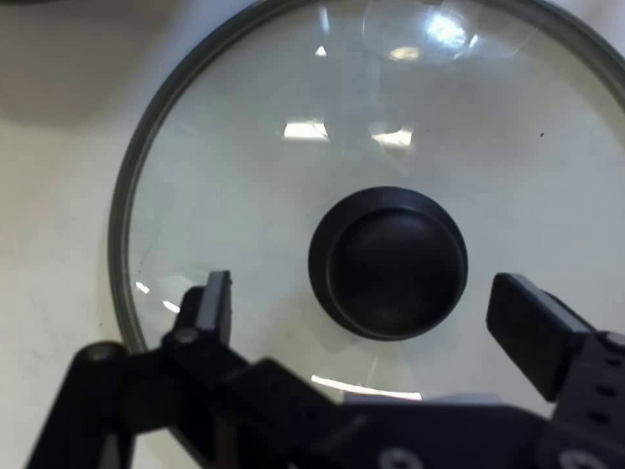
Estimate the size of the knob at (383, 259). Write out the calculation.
Actual span ≈ 6.1 cm
Endpoints: (332, 207), (443, 319)
Apparent span = √((443 − 332)² + (319 − 207)²) = 158 px
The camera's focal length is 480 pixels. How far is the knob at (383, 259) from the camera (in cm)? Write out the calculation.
Depth = focal length × actual span ÷ apparent span = 480 × 6.1 ÷ 158 = 18.5 cm
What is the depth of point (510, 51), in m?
0.210
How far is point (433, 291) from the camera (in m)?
0.175
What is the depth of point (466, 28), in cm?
21.2
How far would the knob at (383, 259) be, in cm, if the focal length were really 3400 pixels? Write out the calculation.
Depth = focal length × actual span ÷ apparent span = 3400 × 6.1 ÷ 158 = 131.3 cm
